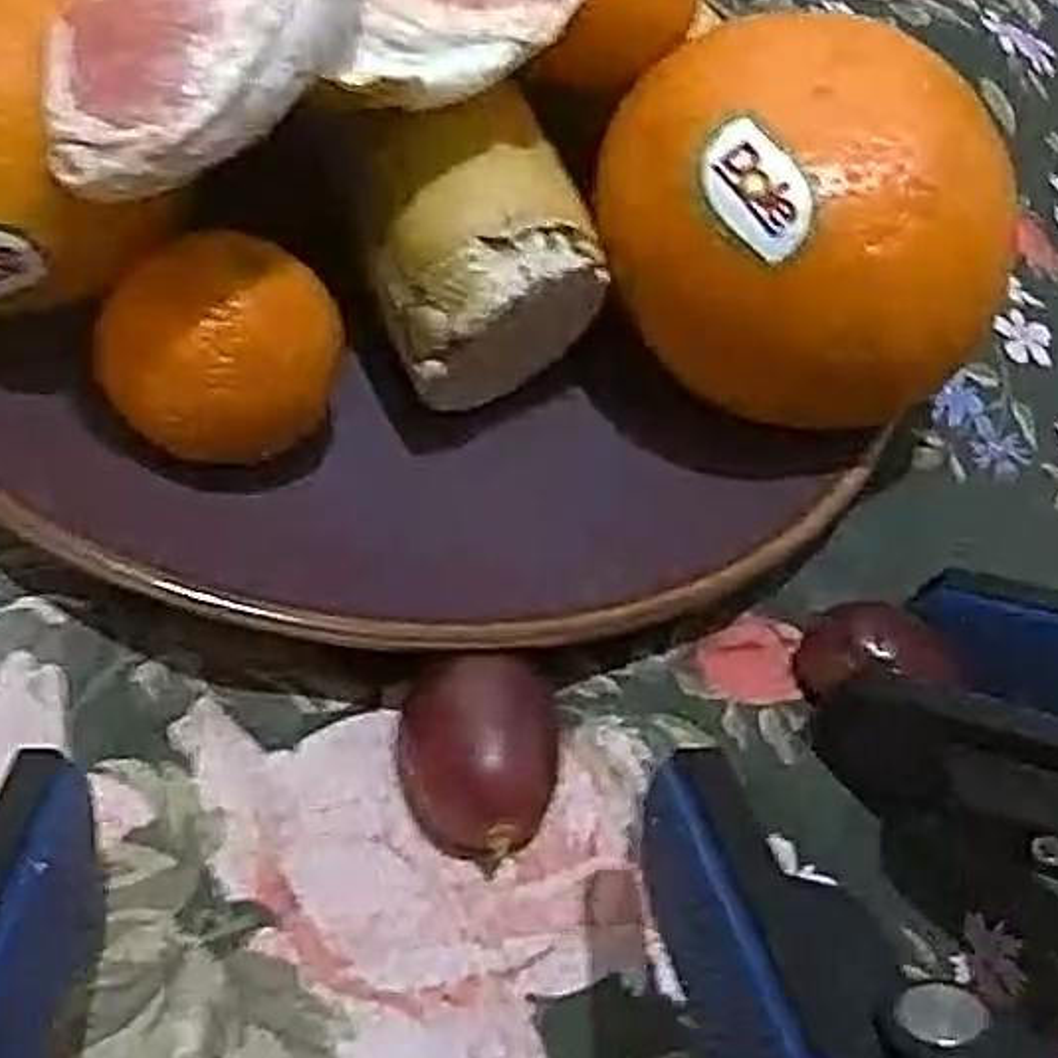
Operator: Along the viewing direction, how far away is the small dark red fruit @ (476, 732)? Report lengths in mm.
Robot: About 141 mm from the camera.
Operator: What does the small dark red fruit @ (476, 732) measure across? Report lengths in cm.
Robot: 1.9 cm, roughly.
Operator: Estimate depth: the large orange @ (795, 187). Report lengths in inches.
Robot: About 6.0 in from the camera.
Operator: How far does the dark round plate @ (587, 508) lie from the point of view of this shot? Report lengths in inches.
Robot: Maybe 7.0 in.
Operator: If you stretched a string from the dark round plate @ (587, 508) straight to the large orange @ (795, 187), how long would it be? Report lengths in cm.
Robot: About 5.6 cm, straight-line.
